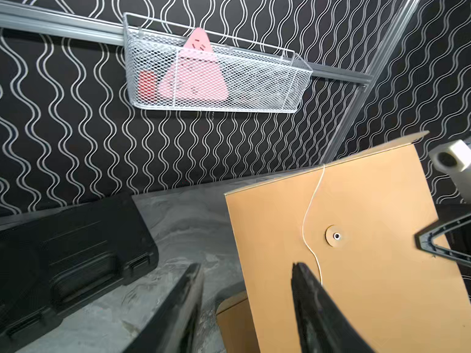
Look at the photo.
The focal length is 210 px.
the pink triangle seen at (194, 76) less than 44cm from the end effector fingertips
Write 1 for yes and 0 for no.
1
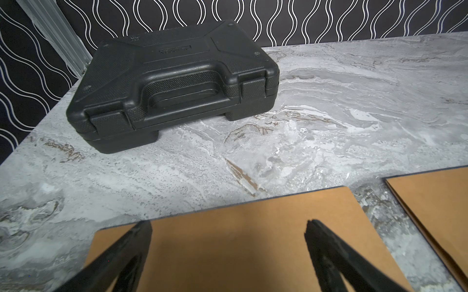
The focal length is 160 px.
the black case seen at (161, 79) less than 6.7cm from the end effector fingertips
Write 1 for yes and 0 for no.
0
